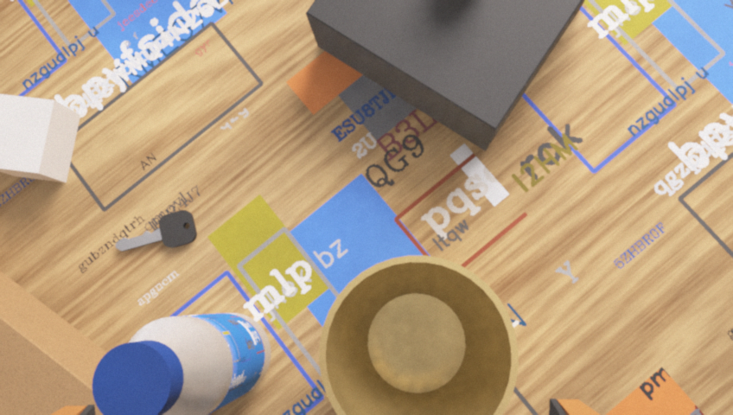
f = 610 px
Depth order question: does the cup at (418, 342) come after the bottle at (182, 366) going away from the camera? yep
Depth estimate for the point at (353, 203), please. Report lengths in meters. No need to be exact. 0.36 m from the camera.
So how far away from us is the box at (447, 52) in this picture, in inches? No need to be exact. It's 13 in away.
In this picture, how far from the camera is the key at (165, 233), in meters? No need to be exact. Close to 0.36 m.
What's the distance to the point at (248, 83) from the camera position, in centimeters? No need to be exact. Maybe 37 cm.
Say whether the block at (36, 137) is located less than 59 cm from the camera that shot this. yep
